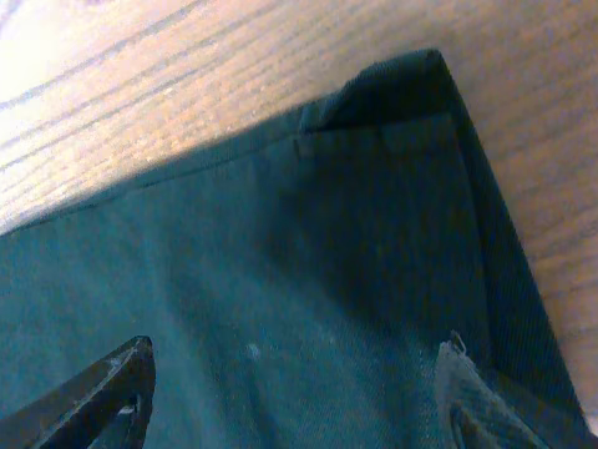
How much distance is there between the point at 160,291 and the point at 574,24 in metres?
0.161

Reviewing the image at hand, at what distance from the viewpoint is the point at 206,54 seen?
15.8cm

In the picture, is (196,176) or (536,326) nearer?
(536,326)

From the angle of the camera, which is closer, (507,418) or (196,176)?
(507,418)

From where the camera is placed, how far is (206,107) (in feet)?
0.516

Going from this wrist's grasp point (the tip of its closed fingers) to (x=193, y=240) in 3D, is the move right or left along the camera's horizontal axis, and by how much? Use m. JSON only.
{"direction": "left", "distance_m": 0.039}

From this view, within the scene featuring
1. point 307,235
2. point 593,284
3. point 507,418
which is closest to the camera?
point 507,418

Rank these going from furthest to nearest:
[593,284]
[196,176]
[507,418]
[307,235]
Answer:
[196,176] > [307,235] > [593,284] > [507,418]

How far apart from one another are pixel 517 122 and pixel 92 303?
0.584 ft

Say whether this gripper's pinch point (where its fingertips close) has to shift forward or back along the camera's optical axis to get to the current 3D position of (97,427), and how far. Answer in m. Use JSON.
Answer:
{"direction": "back", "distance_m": 0.026}

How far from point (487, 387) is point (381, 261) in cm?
5.6

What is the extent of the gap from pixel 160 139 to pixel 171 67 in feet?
0.097

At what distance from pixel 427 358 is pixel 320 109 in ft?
0.280

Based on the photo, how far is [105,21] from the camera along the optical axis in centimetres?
18.2

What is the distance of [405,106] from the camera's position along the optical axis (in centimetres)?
12.3

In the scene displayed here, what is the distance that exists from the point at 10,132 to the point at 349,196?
7.42 inches

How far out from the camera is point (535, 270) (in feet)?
0.363

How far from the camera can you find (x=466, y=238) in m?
0.116

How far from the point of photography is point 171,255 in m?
0.157

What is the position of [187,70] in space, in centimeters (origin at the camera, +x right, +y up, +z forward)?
(-4.5, 6.2, 16.2)

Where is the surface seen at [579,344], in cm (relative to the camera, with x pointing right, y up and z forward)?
(7.4, -3.2, 10.6)

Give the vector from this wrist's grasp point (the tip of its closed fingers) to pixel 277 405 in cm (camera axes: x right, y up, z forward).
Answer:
(-0.6, -2.8, 4.4)

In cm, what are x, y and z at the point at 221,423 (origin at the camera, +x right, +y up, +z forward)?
(-2.9, -7.3, 14.8)

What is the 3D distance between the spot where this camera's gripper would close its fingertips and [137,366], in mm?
35

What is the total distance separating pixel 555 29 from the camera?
11.0 centimetres

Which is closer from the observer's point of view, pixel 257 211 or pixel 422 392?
pixel 422 392

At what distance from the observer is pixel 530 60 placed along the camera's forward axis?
11.3 centimetres
